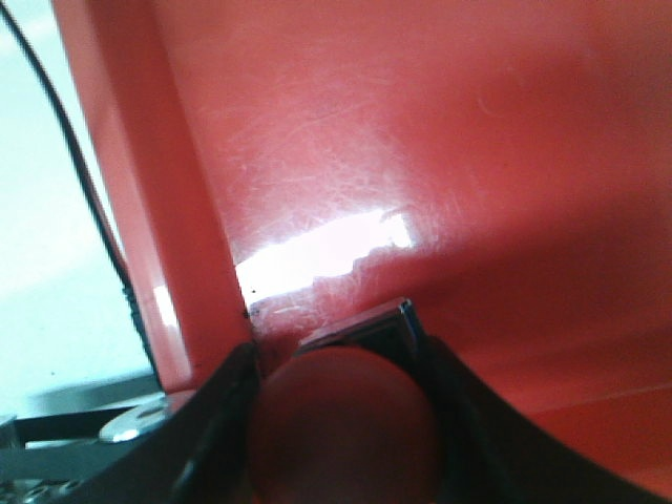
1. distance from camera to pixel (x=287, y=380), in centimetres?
Its depth is about 9 cm.
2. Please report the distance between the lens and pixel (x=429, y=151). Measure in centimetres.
18 cm.
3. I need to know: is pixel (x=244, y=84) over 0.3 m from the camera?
No
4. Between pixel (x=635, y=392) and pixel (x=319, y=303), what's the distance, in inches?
About 4 in, straight-line.
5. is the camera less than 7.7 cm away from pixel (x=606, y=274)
No
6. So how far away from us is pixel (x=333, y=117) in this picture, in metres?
I'd say 0.19 m.
